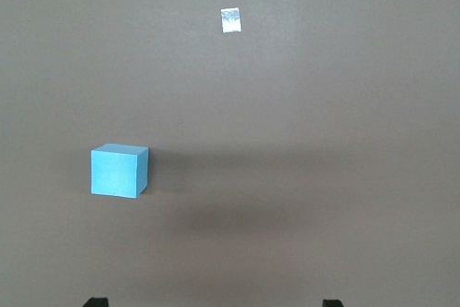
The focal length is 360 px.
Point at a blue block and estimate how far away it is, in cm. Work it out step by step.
Pixel: (119, 165)
Endpoints: (92, 169), (147, 171)
Size in pixels = sqrt((147 - 92)**2 + (171 - 169)**2) = 55 px
Actual size ~ 7.2 cm
Depth = focal length * actual size / size in pixels = 360 * 7.2 / 55 = 47.1 cm
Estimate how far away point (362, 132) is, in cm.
51.7
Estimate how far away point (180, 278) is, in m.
0.577
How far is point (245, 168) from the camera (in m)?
0.531
